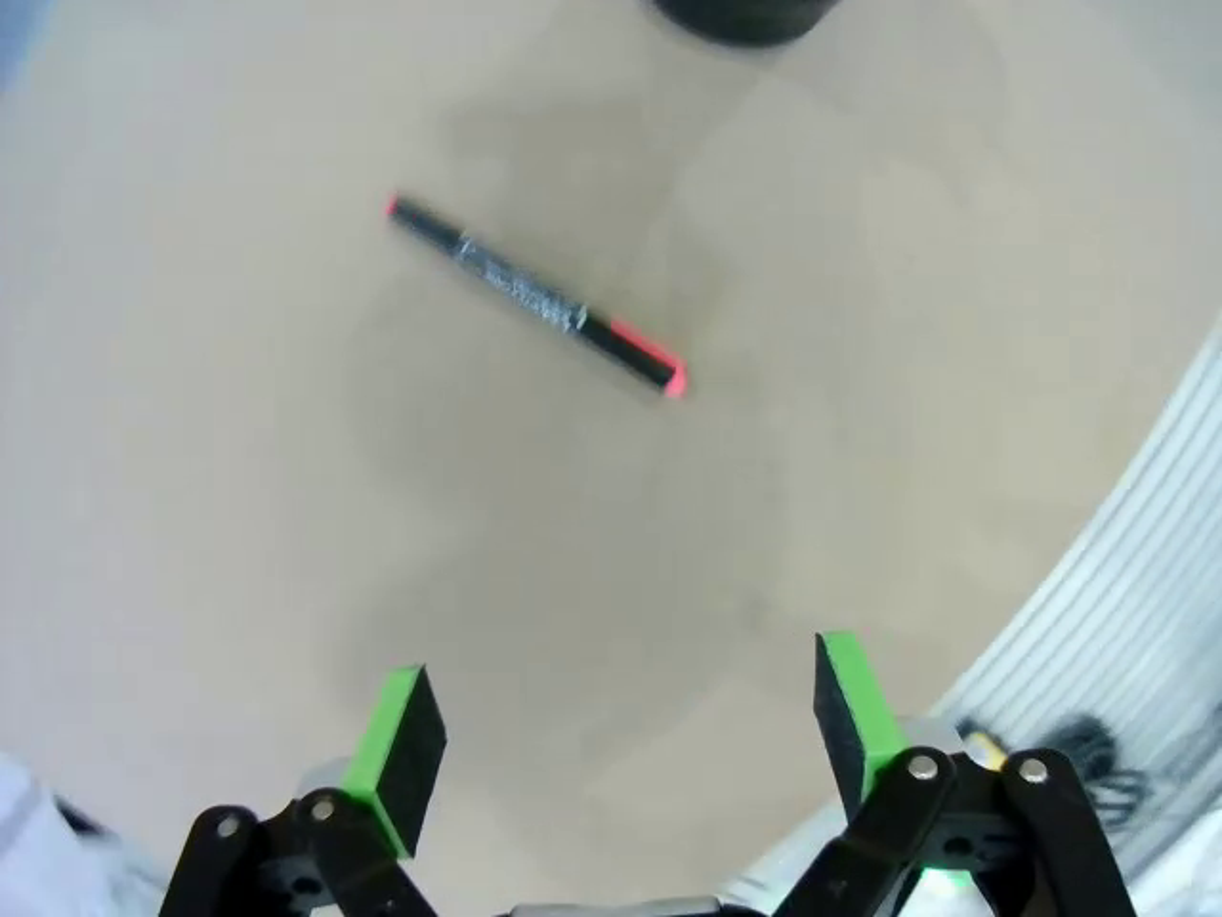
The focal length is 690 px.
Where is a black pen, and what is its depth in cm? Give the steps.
Position in the image: (569, 316)
Opposite edges: (389, 203), (685, 383)
Size in pixels = √((685 - 389)² + (383 - 203)²) = 346 px
Real size ≈ 13.6 cm
Depth = focal length · real size / size in pixels = 690 · 13.6 / 346 = 27.1 cm
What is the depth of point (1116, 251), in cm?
26.6
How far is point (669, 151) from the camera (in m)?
0.247
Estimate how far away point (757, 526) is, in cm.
30.6
